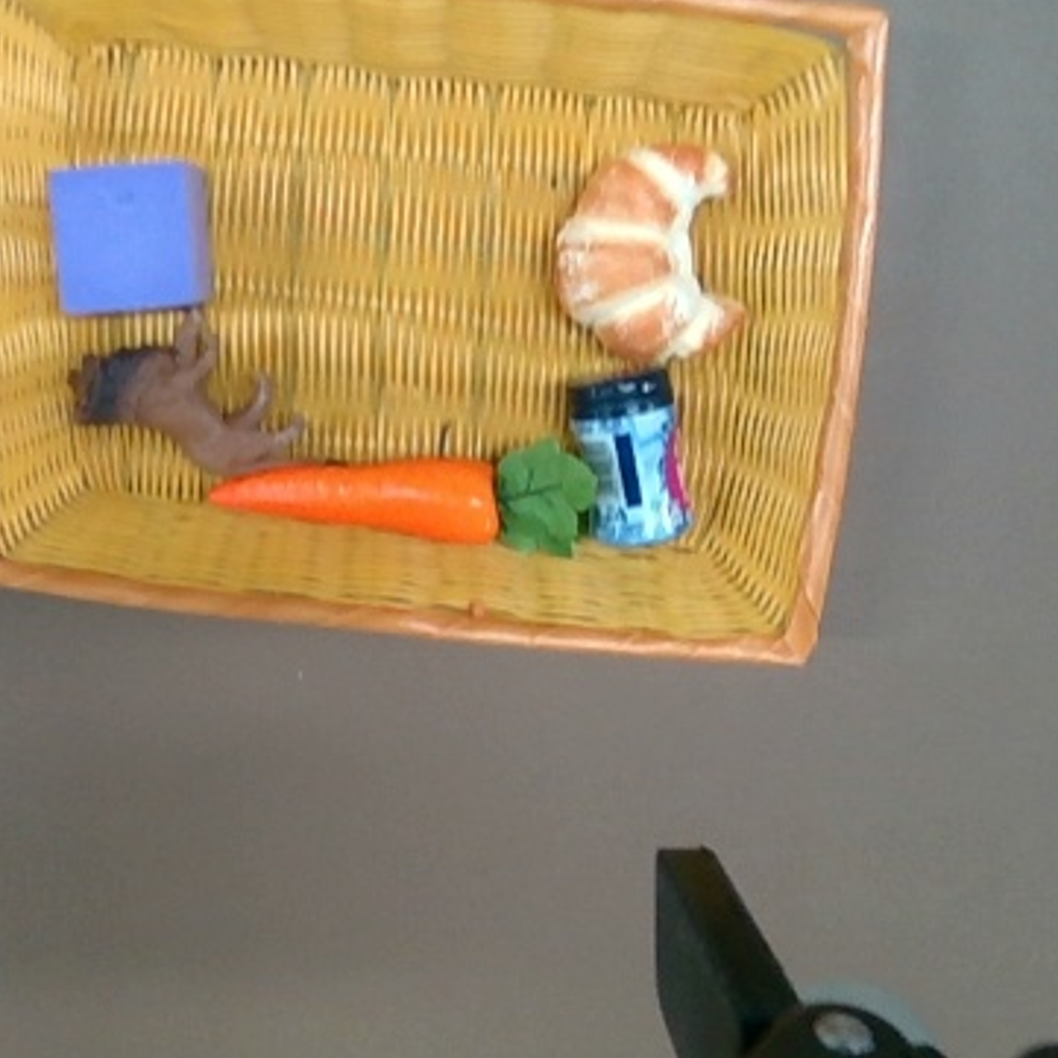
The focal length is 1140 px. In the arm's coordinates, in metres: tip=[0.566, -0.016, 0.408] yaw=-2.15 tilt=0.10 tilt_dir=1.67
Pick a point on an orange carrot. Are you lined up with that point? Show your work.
Orange carrot: pixel (438, 496)
Where the gripper would land: (433, 432)
Offset right in the picture ≈ 0.003 m
Offset up in the picture ≈ -0.027 m
Picture right, in the arm's axes = (cos(yaw), sin(yaw)) = (cos(-2.15), sin(-2.15)) = (-0.547, -0.837)
Picture up, in the arm's axes = (-sin(yaw), cos(yaw)) = (0.837, -0.547)
Move = offset right × picture right + offset up × picture up = 0.003 × (-0.547, -0.837) + (-0.027) × (0.837, -0.547) = (-0.024, 0.012) m
Target = tip + move = (0.566, -0.016) + (-0.024, 0.012) = (0.542, -0.004) m
Length of the move = √((-0.024)² + 0.012²) = 0.027 m
Lined up (within 0.02 m)? 0.027 ≥ 0.02, so no
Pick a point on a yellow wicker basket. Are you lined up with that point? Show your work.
Yellow wicker basket: pixel (400, 127)
Where the gripper would land: (433, 432)
Offset right in the picture ≈ -0.014 m
Offset up in the picture ≈ 0.146 m
Picture right, in the arm's axes = (cos(yaw), sin(yaw)) = (cos(-2.15), sin(-2.15)) = (-0.547, -0.837)
Picture up, in the arm's axes = (-sin(yaw), cos(yaw)) = (0.837, -0.547)
Move = offset right × picture right + offset up × picture up = -0.014 × (-0.547, -0.837) + 0.146 × (0.837, -0.547) = (0.130, -0.068) m
Target = tip + move = (0.566, -0.016) + (0.130, -0.068) = (0.696, -0.084) m
Length of the move = √(0.130² + (-0.068)²) = 0.147 m
Lined up (within 0.02 m)? 0.147 ≥ 0.02, so no
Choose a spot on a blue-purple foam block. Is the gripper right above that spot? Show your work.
Blue-purple foam block: pixel (124, 218)
Where the gripper would land: (433, 432)
Offset right in the picture ≈ -0.130 m
Offset up in the picture ≈ 0.104 m
Picture right, in the arm's axes = (cos(yaw), sin(yaw)) = (cos(-2.15), sin(-2.15)) = (-0.547, -0.837)
Picture up, in the arm's axes = (-sin(yaw), cos(yaw)) = (0.837, -0.547)
Move = offset right × picture right + offset up × picture up = -0.130 × (-0.547, -0.837) + 0.104 × (0.837, -0.547) = (0.158, 0.052) m
Target = tip + move = (0.566, -0.016) + (0.158, 0.052) = (0.724, 0.036) m
Length of the move = √(0.158² + 0.052²) = 0.166 m
Lined up (within 0.02 m)? 0.166 ≥ 0.02, so no
